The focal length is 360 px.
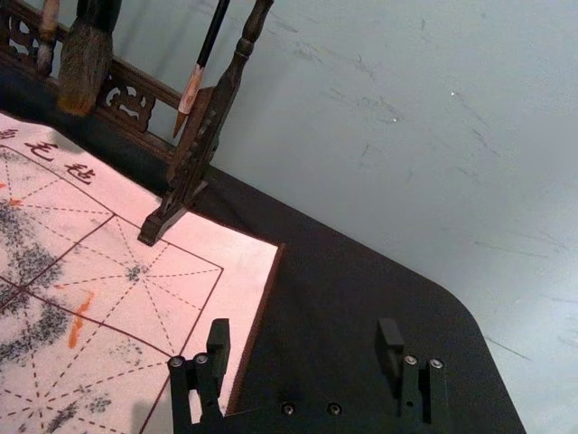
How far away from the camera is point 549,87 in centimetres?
35.3

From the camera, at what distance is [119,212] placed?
11.62 inches

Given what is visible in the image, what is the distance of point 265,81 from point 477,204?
0.939ft

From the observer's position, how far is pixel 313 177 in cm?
43.1

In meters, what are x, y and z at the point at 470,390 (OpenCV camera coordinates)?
(0.172, 0.162, 0.329)

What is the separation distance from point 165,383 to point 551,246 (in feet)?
1.52

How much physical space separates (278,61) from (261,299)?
0.814 feet

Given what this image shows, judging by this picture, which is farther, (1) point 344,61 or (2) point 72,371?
(1) point 344,61

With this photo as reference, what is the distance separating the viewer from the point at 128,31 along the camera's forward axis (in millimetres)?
382

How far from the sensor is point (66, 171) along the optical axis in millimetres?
294

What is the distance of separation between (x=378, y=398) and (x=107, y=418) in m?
0.19

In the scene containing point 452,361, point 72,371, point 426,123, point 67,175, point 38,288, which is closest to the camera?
point 72,371

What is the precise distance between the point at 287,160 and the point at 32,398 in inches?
12.67

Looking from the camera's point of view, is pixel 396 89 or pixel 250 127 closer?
pixel 396 89

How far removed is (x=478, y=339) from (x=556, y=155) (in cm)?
22.2

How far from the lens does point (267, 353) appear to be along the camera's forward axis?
0.839 feet

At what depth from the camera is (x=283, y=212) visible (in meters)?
0.42

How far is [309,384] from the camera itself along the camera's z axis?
25.2 centimetres

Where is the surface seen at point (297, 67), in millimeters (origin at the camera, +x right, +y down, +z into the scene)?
(12, -159, 376)

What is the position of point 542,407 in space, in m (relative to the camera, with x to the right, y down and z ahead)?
(0.410, 0.305, 0.566)

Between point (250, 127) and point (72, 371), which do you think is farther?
point (250, 127)

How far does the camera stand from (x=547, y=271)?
0.45m

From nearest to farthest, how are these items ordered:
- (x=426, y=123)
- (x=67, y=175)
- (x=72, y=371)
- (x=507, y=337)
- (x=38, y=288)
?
1. (x=72, y=371)
2. (x=38, y=288)
3. (x=67, y=175)
4. (x=426, y=123)
5. (x=507, y=337)
